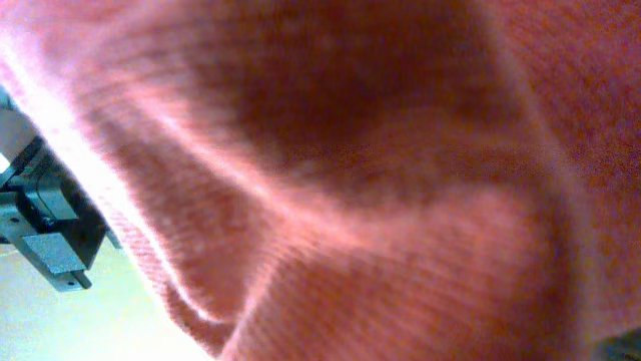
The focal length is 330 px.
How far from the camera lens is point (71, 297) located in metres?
0.809

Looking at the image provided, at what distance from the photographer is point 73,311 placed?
80.9 centimetres

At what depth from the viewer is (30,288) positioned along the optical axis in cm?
77.0
